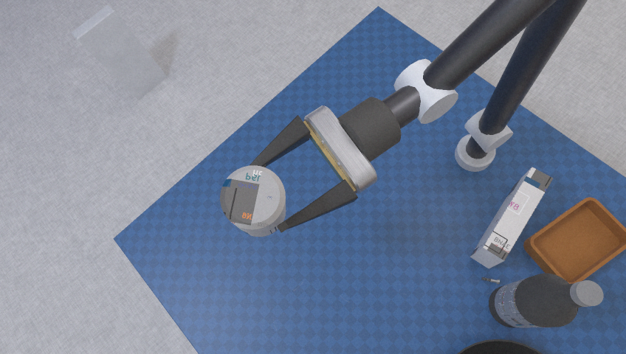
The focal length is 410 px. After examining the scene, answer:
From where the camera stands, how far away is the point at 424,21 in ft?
6.155

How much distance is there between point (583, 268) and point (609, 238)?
3.16 inches

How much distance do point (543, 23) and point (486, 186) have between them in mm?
440

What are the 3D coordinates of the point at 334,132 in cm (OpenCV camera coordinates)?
(2.7, -5.6, 51.0)

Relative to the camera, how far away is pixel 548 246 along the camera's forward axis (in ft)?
2.617

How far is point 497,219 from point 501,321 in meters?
0.186

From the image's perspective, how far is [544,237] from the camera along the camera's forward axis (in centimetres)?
80.5

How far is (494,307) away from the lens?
74.4 cm

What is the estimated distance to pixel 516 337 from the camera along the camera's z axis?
2.470 feet

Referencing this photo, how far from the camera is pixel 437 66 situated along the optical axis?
509mm

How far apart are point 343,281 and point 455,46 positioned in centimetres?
51.1

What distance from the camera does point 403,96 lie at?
52.7 centimetres

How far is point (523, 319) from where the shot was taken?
2.090 feet

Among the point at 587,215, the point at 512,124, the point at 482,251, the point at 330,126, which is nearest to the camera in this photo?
the point at 330,126

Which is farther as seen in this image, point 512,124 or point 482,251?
point 512,124

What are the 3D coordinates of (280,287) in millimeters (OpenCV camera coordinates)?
(-66, 226, 839)

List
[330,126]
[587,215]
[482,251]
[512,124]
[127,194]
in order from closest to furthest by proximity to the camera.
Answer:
1. [330,126]
2. [482,251]
3. [587,215]
4. [512,124]
5. [127,194]

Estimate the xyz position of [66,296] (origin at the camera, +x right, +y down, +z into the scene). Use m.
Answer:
(-0.983, 0.476, 1.634)

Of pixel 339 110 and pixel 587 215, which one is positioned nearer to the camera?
pixel 587 215

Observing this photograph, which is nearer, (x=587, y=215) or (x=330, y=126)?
(x=330, y=126)

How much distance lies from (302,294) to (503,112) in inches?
19.81

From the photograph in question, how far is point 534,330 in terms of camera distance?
0.753 m

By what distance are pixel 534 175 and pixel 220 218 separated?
25.12 inches
